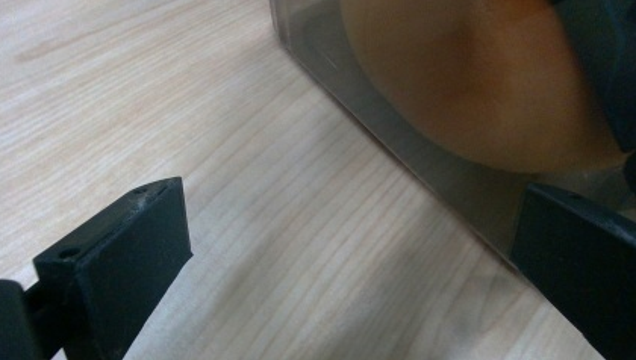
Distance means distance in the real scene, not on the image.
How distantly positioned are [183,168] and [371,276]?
0.087 m

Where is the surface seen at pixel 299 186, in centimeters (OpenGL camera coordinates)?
(-0.8, -0.3, -13.6)

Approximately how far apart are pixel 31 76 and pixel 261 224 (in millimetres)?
130

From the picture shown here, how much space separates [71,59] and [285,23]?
0.344ft

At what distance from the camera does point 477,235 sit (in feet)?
0.435

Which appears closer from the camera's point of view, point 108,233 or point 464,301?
point 108,233

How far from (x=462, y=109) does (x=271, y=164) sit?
79 mm

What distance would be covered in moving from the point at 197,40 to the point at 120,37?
0.126 feet

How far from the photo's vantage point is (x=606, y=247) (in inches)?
2.56

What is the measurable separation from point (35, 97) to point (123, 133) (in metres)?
0.046

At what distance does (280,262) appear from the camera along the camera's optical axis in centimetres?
12.2

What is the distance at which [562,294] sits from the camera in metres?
0.075

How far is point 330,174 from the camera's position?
0.140 metres

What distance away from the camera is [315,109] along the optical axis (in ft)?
0.509

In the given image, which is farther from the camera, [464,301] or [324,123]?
[324,123]

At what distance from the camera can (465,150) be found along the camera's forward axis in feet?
0.316

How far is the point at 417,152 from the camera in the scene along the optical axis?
121 millimetres

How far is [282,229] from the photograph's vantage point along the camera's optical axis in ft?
0.419

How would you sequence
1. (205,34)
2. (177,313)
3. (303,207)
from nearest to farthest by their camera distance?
(177,313) → (303,207) → (205,34)

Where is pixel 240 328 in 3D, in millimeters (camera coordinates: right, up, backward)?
(-27, -51, -111)

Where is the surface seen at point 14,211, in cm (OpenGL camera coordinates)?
(-11.4, -1.2, -12.2)

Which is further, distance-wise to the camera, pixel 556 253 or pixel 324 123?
pixel 324 123

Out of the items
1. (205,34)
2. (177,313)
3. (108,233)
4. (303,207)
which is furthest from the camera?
(205,34)
